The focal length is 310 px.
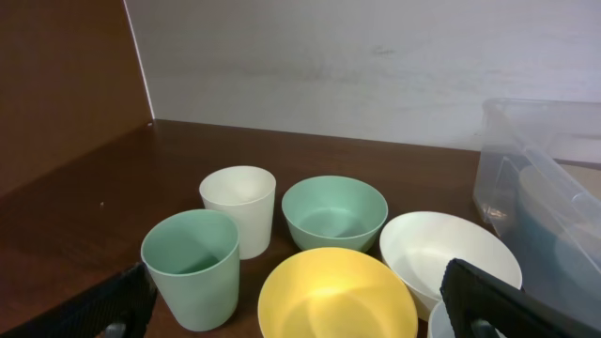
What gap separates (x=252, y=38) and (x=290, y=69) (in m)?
0.095

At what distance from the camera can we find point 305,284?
0.283 meters

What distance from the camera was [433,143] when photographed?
591mm

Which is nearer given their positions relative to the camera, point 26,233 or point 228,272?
point 228,272

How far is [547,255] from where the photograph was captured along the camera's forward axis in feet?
0.853

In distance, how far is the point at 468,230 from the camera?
0.321m

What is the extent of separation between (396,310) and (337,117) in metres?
0.429

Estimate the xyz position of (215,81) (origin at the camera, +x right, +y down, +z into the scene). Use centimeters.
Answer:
(-18.5, -19.1, 65.2)

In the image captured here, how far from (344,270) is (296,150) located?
0.326 m

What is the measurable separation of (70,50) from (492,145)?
2.253ft

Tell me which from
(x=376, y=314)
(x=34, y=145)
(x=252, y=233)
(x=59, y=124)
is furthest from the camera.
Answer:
(x=59, y=124)

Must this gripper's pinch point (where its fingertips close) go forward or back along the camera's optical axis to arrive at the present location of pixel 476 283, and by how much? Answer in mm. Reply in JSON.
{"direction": "back", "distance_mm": 17}

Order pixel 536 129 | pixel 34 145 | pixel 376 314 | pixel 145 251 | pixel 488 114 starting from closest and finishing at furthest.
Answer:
pixel 145 251, pixel 376 314, pixel 488 114, pixel 536 129, pixel 34 145

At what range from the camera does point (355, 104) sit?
59.6 centimetres

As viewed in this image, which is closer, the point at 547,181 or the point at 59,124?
the point at 547,181

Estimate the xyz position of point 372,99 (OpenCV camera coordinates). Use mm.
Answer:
(135, -136, 584)

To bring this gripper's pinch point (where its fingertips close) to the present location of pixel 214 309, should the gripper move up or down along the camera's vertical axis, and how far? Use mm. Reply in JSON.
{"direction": "down", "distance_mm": 80}

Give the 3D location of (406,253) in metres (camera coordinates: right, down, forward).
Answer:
(0.116, 0.092, 0.338)

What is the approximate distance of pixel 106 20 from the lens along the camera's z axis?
59.1 cm

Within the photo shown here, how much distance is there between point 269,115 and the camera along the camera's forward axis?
65.4 cm

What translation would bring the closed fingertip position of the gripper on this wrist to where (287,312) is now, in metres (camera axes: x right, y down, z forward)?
(-0.011, 0.092, 0.173)

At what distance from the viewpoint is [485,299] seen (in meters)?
0.075

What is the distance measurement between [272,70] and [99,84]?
1.115 ft

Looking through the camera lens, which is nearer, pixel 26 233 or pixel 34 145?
pixel 26 233

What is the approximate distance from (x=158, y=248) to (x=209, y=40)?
1.613 feet

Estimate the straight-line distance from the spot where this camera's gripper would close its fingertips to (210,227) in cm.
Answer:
20.1

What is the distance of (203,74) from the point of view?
0.652m
